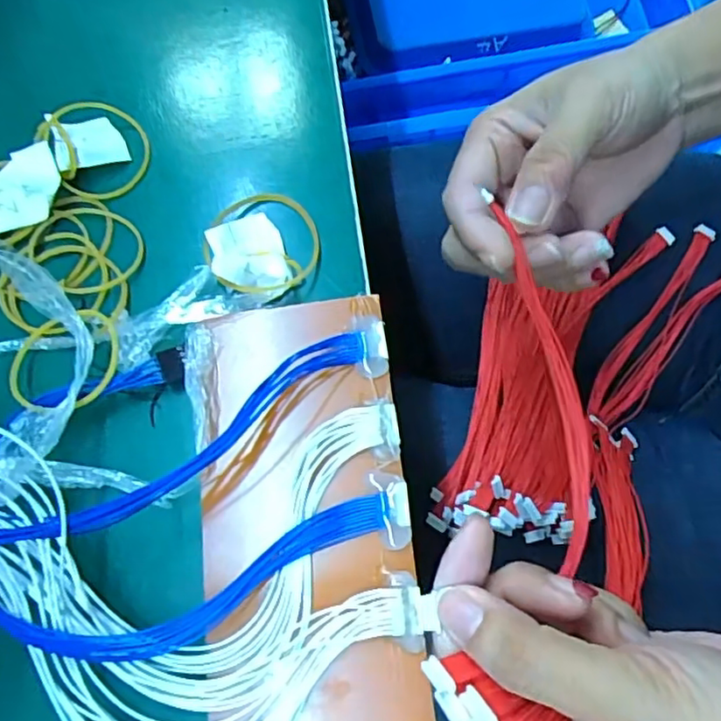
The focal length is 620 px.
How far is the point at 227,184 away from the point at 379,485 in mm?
151

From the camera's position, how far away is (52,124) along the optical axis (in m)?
0.271

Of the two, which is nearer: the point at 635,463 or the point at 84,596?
the point at 84,596

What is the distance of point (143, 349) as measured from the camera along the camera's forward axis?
0.241 m

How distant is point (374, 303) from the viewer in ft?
0.800

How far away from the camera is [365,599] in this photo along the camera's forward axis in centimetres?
20.7

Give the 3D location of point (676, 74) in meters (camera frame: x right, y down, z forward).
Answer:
(0.142, -0.128, 0.279)

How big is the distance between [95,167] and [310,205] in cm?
9.6

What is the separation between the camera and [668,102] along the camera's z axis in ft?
0.909

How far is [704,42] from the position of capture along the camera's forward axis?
28.8 cm

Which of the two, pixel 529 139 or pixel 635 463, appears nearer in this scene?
pixel 529 139

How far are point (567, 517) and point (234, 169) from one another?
9.10 inches

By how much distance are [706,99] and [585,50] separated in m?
0.449

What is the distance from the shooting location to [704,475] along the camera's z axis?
13.43 inches

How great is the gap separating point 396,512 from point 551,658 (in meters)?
0.064

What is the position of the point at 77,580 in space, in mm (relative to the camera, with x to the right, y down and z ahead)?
(-95, 74, 209)

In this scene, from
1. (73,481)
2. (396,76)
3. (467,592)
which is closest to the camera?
(467,592)

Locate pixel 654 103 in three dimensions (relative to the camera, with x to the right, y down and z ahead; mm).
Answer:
(126, -110, 268)

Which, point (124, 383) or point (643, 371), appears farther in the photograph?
point (643, 371)

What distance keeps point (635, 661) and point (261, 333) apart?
0.164 meters

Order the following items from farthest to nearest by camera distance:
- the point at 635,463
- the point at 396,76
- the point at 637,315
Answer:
the point at 396,76, the point at 637,315, the point at 635,463

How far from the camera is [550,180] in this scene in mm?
238

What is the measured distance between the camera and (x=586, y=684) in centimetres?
17.2
